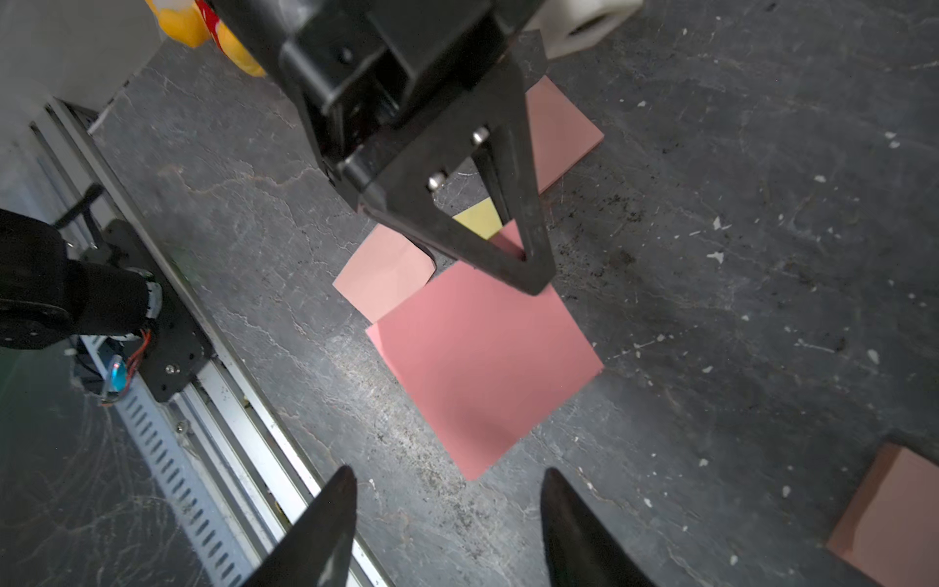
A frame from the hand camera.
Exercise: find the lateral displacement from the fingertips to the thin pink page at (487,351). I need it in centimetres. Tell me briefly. 1.4 cm right to line up with the thin pink page at (487,351).
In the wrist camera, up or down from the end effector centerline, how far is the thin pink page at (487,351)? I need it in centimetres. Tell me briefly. Move 0.4 cm up.
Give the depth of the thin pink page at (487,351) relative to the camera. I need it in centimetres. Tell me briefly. The camera is 14.2 cm from the thin pink page at (487,351).
